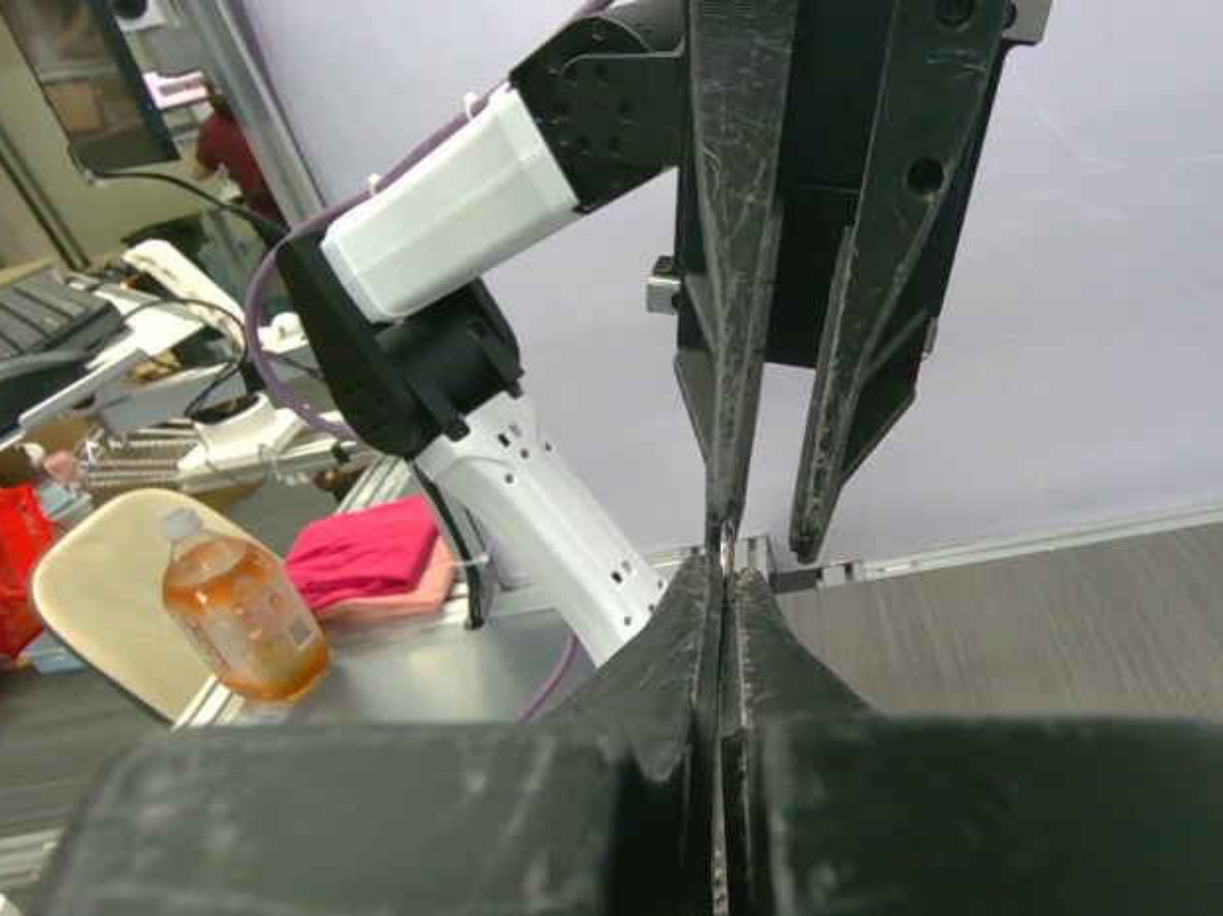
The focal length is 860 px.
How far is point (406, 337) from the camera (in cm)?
45.5
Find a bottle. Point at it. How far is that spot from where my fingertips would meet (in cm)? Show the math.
Where the fingertips would meet: at (722, 586), depth: about 14.9 cm
Bottle: at (237, 609), depth: about 74.8 cm
Ahead = object depth - fingertip depth = 74.8 - 14.9 = 59.9 cm
Right of the fingertips: about -44.2 cm
Down from the fingertips: about 9.4 cm
Straight-line distance = sqrt(ahead^2 + right^2 + down^2) = sqrt(59.9^2 + (-44.2)^2 + 9.4^2) = 75.0 cm
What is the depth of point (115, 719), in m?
2.193
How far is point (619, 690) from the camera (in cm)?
8.9
